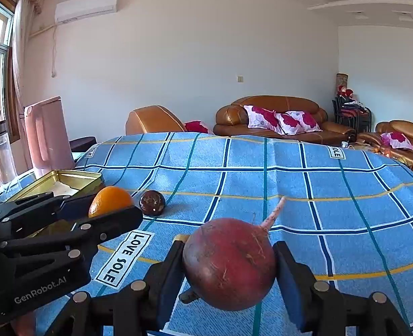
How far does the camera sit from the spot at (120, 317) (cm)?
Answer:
5.1 centimetres
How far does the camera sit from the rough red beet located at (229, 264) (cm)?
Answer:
8.3 centimetres
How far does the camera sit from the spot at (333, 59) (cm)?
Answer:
328.5 centimetres
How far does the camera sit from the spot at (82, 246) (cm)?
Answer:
9.6 centimetres
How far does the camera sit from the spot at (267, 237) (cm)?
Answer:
10.0 centimetres
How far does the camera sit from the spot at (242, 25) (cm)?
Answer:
250.4 centimetres
